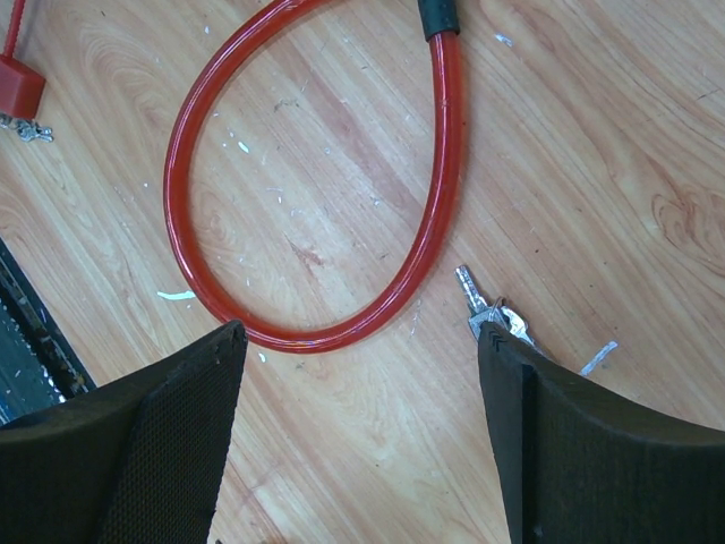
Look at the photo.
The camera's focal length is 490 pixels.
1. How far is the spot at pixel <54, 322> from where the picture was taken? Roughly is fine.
Somewhere near 38 centimetres.
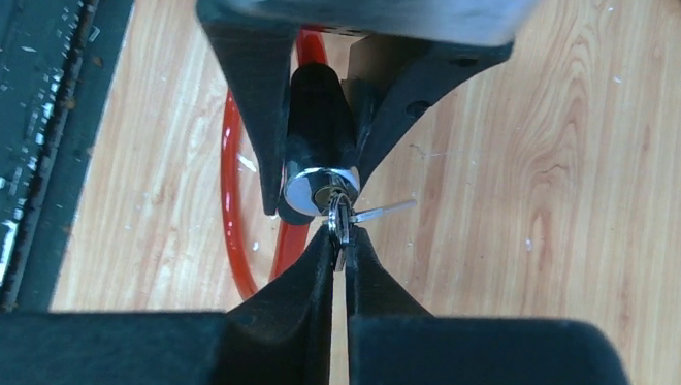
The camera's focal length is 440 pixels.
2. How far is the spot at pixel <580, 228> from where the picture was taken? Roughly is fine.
Somewhere near 36 centimetres.
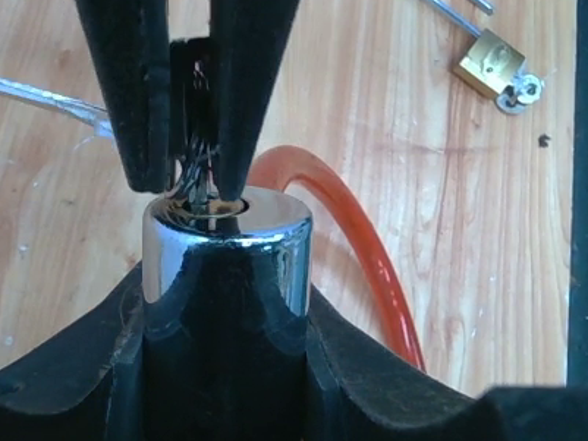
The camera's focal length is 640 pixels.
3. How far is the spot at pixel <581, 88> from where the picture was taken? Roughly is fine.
Somewhere near 36 centimetres.
